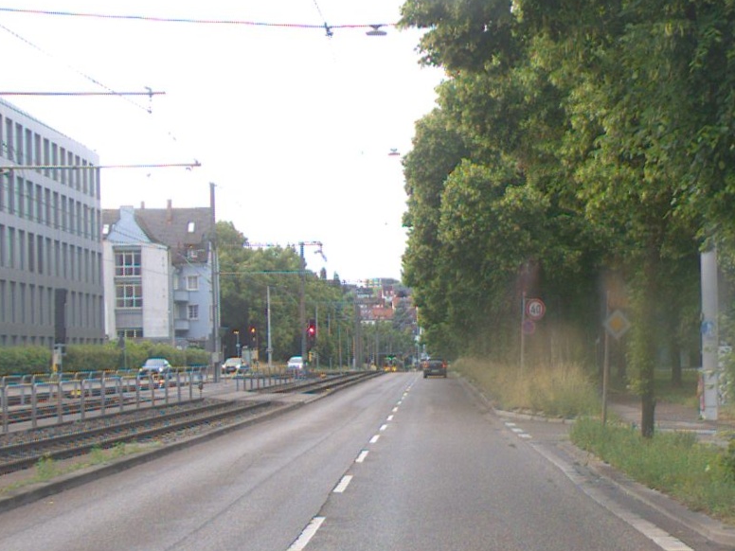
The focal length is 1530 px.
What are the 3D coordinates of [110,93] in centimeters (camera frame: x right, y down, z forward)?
(-598, -405, 3660)

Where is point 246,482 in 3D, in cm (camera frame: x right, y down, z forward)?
(-148, 244, 1893)

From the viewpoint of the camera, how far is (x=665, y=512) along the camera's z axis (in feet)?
50.7

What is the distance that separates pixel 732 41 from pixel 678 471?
5.49m

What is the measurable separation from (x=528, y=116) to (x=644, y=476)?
994cm

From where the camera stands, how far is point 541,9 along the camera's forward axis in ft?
56.2

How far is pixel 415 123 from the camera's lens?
51.7 meters

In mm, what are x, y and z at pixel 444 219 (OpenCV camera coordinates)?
(2534, -1763, 50340)

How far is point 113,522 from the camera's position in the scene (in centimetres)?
1458

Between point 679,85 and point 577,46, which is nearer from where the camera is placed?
point 679,85

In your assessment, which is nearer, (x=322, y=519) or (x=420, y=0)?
(x=322, y=519)

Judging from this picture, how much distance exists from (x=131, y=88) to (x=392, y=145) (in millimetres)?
24935

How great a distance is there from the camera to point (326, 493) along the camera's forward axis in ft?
57.8

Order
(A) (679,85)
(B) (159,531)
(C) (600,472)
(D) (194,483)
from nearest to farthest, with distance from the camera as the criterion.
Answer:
(B) (159,531) < (A) (679,85) < (D) (194,483) < (C) (600,472)

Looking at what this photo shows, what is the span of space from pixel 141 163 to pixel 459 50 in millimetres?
20638

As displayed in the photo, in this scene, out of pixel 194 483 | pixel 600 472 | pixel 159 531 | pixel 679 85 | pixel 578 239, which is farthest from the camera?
pixel 578 239

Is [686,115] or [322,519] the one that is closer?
[322,519]

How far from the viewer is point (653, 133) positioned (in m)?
17.1

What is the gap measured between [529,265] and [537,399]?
10.7 m

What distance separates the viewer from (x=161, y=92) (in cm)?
3634

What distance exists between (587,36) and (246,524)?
25.4 ft

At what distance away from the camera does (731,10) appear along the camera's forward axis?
16.1m

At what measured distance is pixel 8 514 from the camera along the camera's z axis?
1525 centimetres
